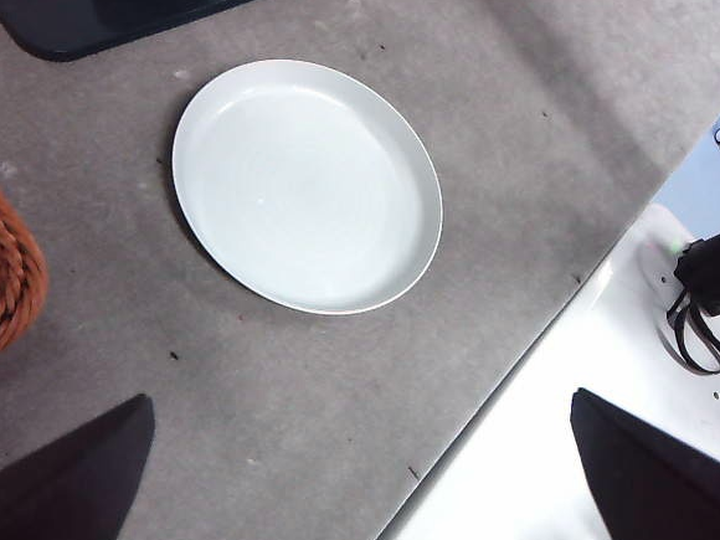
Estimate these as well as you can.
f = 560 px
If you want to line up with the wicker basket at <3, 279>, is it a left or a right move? left
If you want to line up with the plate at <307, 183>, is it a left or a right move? left
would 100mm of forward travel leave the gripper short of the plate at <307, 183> yes
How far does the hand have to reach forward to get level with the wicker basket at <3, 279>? around 11.6cm
